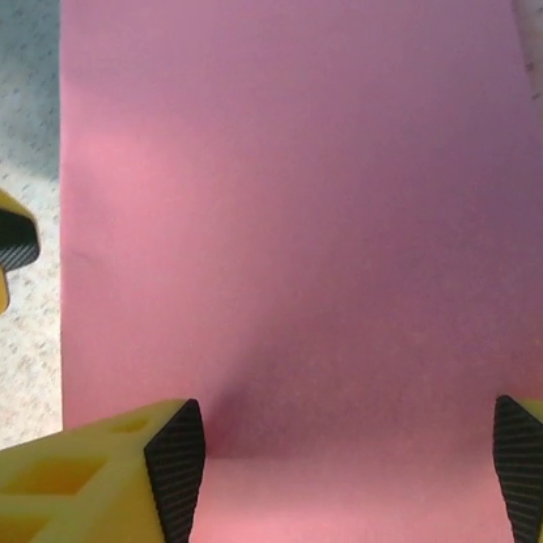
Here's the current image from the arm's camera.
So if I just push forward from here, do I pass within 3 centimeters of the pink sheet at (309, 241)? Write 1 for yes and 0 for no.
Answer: 1
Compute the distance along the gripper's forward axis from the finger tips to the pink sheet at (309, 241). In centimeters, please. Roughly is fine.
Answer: about 5 centimeters
